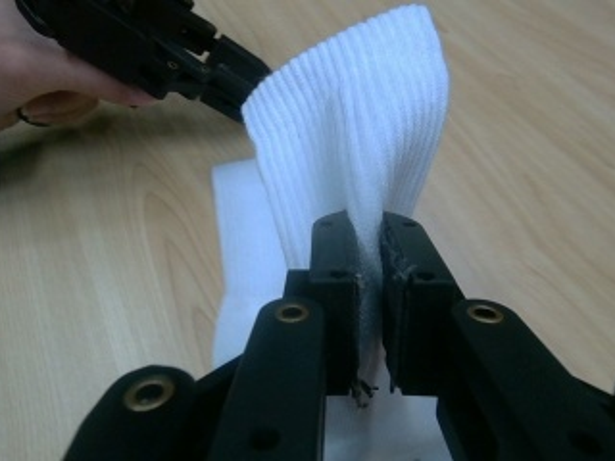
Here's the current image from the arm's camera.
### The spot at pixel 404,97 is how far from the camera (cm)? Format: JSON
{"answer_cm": 11.0}

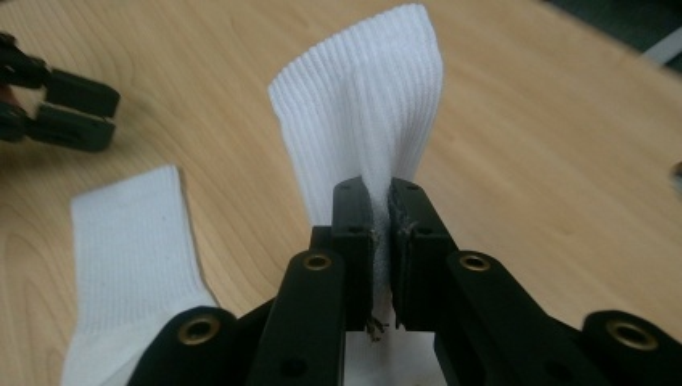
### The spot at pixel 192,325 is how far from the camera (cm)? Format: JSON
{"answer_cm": 5.6}

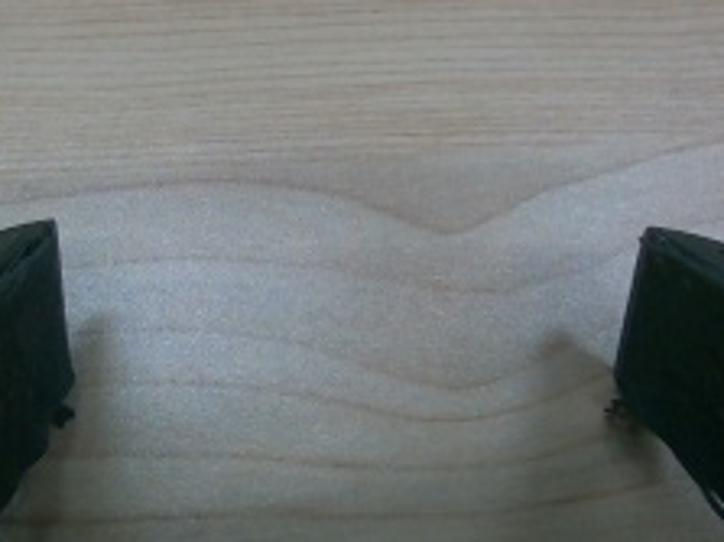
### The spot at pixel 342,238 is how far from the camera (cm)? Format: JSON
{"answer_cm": 11.1}

